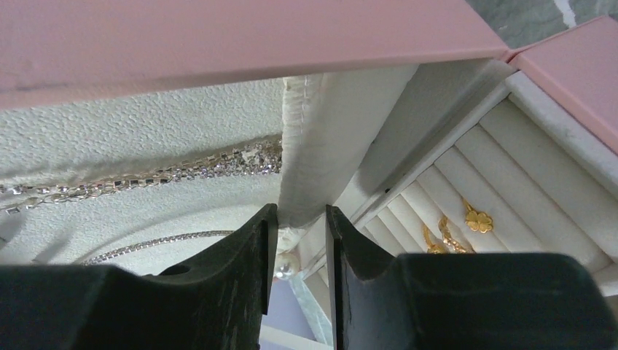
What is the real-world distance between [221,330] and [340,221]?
63mm

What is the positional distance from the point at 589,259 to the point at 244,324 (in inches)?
4.23

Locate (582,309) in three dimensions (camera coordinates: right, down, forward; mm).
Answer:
(26, 13, 30)

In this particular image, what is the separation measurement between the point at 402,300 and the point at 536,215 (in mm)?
96

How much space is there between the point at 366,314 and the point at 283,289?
0.572m

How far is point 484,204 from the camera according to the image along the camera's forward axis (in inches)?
4.75

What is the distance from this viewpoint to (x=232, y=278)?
2.77 inches

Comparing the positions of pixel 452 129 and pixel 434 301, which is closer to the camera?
pixel 434 301

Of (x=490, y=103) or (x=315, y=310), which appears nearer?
(x=490, y=103)

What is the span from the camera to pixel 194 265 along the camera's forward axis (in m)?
0.079

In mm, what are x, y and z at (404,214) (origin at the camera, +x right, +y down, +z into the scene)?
(45, 21, 158)

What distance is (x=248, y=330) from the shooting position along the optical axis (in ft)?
0.276

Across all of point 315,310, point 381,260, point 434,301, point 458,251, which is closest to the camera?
point 434,301

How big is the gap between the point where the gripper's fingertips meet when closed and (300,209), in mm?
9

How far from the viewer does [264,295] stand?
110 mm

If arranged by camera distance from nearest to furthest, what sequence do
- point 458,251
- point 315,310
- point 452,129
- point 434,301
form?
point 434,301, point 452,129, point 458,251, point 315,310

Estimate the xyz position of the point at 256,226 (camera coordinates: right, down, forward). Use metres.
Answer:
(-0.021, 0.019, 0.113)

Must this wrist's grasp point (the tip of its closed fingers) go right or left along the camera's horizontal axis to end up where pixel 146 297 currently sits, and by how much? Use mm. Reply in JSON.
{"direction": "left", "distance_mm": 16}

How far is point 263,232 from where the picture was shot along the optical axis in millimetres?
113

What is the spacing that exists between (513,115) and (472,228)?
0.053m

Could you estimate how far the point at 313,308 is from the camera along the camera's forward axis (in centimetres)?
53.5

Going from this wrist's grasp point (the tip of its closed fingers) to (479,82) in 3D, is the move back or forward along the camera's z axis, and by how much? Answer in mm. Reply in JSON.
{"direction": "back", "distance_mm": 61}

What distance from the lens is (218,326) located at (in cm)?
6.1

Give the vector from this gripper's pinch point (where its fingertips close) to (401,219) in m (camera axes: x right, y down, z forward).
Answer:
(0.050, 0.005, 0.012)

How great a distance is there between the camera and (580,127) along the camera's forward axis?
0.078 m

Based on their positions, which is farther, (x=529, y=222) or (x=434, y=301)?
(x=529, y=222)

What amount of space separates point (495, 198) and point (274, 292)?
53.0 cm
